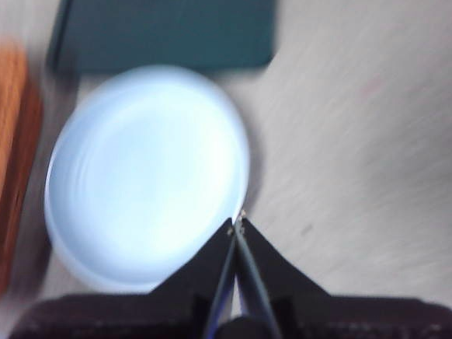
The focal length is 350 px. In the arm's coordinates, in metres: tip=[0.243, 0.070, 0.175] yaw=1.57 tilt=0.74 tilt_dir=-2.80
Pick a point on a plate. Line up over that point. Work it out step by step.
Plate: at (146, 169)
Where the gripper would land: (298, 259)
Offset right in the image ≈ -0.142 m
Offset up in the image ≈ 0.085 m
Image right, in the arm's axes = (cos(yaw), sin(yaw)) = (cos(1.57), sin(1.57)) = (0.001, 1.000)
Image up, in the arm's axes = (-sin(yaw), cos(yaw)) = (-1.000, 0.001)
Move = offset right × image right + offset up × image up = -0.142 × (0.001, 1.000) + 0.085 × (-1.000, 0.001) = (-0.085, -0.142) m
Goal = tip + move = (0.243, 0.070) + (-0.085, -0.142) = (0.158, -0.072) m
Length of the move = √((-0.085)² + (-0.142)²) = 0.165 m
Lined up before moving (within 0.02 m)? 0.165 ≥ 0.02, so no
